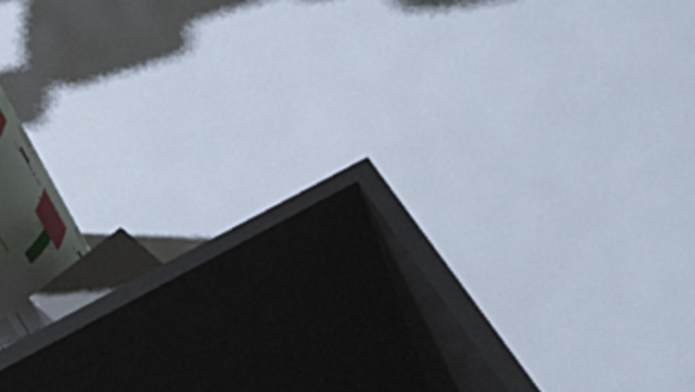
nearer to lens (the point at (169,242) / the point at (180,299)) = point at (180,299)
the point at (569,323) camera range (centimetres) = 60.6
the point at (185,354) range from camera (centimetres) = 45.7
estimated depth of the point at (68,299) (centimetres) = 59.8
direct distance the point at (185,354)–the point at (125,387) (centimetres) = 1.9
